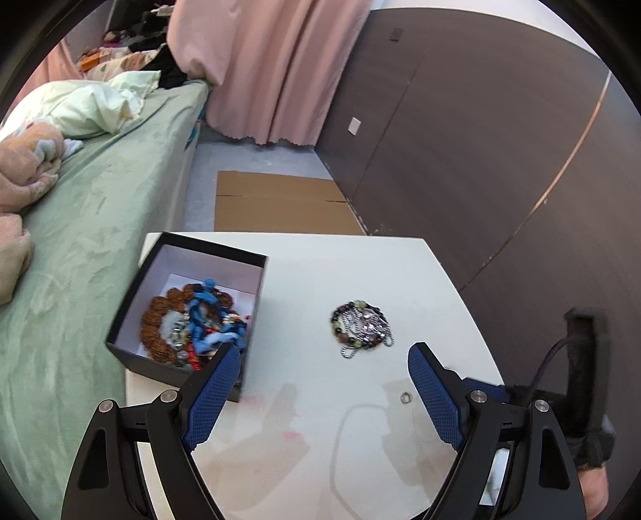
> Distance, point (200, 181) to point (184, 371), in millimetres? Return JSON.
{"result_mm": 1177}
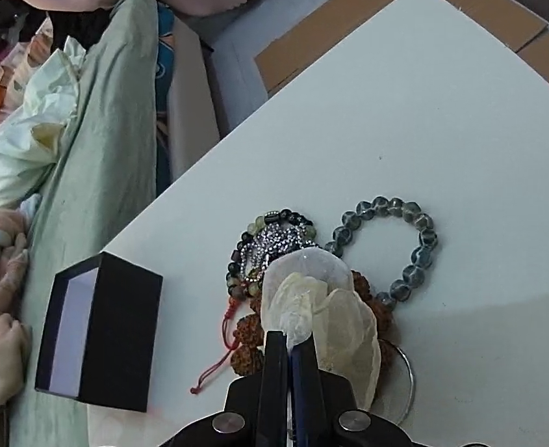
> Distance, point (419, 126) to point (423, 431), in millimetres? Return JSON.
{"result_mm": 161}
